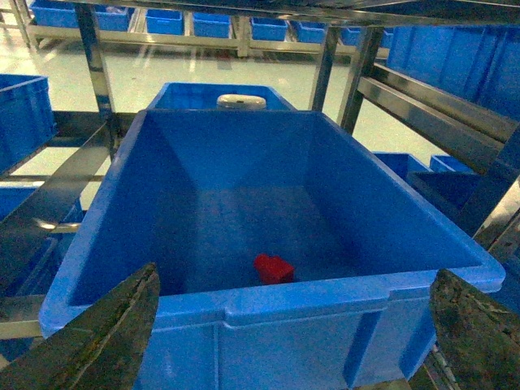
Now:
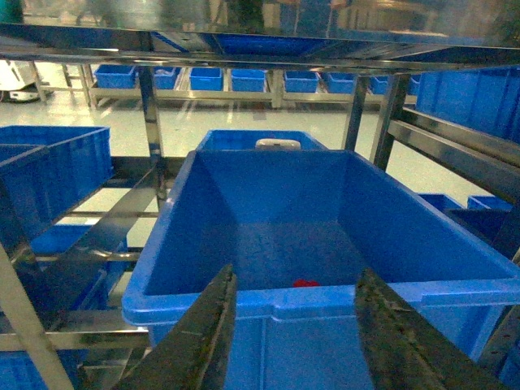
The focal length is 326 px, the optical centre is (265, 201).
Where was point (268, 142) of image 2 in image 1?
[231, 99]
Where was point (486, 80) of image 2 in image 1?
[461, 36]
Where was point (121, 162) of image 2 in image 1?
[65, 117]
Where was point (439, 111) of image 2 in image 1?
[411, 69]
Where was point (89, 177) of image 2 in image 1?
[27, 136]
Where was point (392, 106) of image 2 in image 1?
[362, 62]
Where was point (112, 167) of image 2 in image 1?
[55, 124]
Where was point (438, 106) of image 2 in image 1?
[409, 62]
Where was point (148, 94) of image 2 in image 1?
[91, 37]
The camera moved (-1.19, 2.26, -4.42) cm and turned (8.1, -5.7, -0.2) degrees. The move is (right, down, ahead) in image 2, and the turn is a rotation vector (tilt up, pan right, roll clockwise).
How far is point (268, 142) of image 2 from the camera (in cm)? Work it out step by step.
In image 1: (231, 99)
Lens distortion: small
With the camera's turn undone = (231, 99) rotated by (-8.1, 5.7, 0.2) degrees = (264, 148)
Parallax in y = 148 - 142 = 6 px, too small to triangulate
Estimated depth: about 94.6 cm
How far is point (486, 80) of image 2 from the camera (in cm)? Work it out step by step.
In image 1: (461, 36)
Lens distortion: small
With the camera's turn undone = (461, 36) rotated by (-8.1, 5.7, 0.2) degrees = (495, 82)
Parallax in x = 495 - 486 = 9 px, too small to triangulate
Estimated depth: about 80.8 cm
